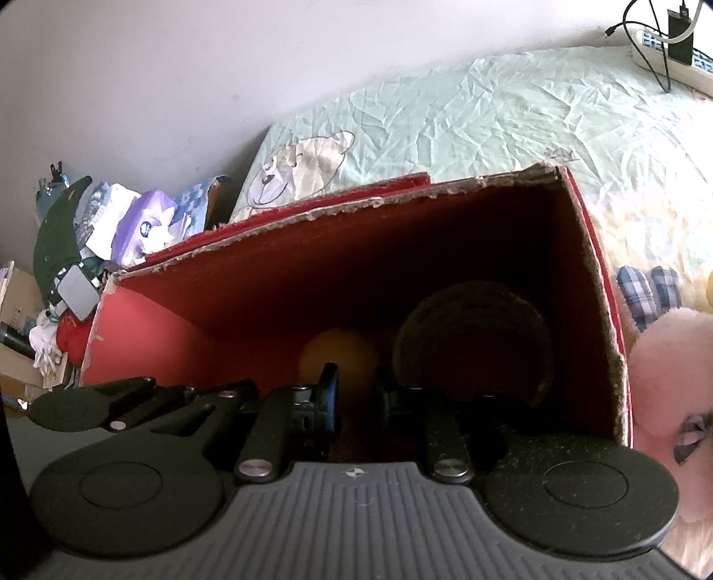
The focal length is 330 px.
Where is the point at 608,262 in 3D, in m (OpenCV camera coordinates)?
(0.174, -0.017, 0.175)

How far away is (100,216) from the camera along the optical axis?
424 millimetres

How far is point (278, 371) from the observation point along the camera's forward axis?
254 millimetres

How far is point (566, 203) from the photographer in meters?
0.09

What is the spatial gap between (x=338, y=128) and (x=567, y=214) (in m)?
0.35

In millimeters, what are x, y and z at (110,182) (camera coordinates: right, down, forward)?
(-538, -231, 562)

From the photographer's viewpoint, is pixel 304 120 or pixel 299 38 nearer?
pixel 299 38

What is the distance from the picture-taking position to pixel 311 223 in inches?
5.17

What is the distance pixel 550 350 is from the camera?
13.2 centimetres

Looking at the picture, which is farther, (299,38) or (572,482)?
(299,38)

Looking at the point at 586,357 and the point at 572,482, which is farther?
the point at 586,357

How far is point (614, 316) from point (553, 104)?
11.97 inches

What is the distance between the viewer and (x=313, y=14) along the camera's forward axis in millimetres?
307

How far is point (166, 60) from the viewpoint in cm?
34.6

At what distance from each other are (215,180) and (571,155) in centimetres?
48.5

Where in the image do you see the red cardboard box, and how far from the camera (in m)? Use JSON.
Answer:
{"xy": [147, 339], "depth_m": 0.231}

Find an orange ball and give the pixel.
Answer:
[339,357]

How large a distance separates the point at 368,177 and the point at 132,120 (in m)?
0.46

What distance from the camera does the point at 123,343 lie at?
209mm
